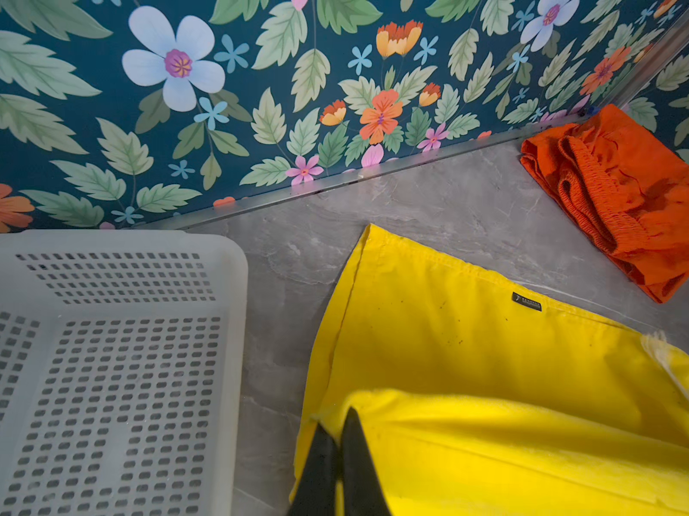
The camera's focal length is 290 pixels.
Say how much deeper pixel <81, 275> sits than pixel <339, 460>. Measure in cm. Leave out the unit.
21.2
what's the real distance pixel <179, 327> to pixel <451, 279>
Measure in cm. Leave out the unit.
35.3
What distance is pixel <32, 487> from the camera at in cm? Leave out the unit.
25.0
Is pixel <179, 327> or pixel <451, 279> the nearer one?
pixel <179, 327>
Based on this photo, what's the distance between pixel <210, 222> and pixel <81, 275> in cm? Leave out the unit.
16.2
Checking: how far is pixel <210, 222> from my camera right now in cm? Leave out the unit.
41.6
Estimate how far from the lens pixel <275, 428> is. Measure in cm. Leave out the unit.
30.8
